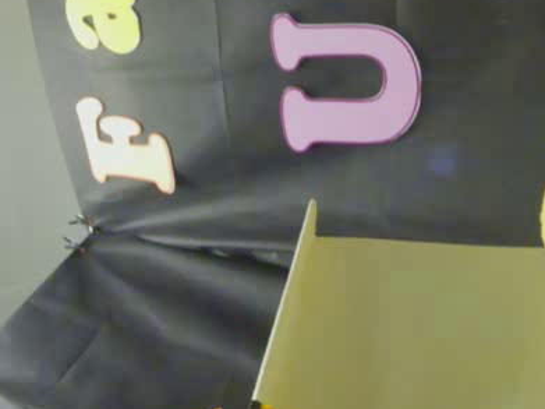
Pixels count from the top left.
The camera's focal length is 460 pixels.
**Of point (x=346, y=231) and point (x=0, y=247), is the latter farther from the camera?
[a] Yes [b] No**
a

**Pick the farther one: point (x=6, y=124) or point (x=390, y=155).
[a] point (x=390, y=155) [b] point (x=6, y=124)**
b

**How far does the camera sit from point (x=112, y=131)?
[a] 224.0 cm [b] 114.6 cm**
b

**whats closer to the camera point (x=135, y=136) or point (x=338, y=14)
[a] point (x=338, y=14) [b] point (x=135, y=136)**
a

